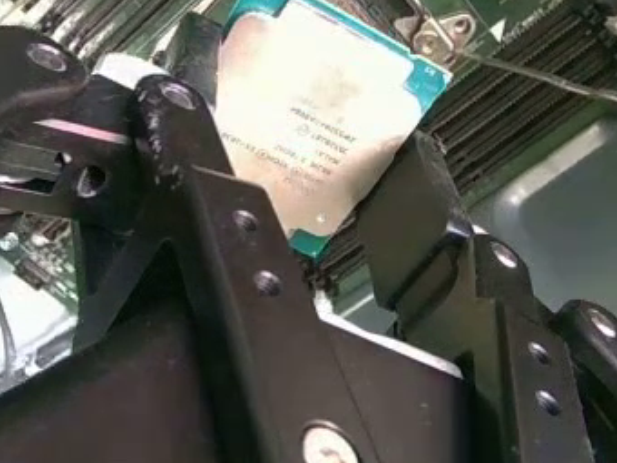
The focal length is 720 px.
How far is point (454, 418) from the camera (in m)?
0.09
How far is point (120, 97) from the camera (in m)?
0.12
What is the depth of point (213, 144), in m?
0.10
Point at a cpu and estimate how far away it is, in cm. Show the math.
Pixel: (323, 117)
Opposite edges: (221, 47), (385, 170)
Apparent size = √((385 - 221)² + (170 - 47)²) = 205 px
Actual size ≈ 4.2 cm
Distance = focal length · actual size / apparent size = 720 · 4.2 / 205 = 14.8 cm
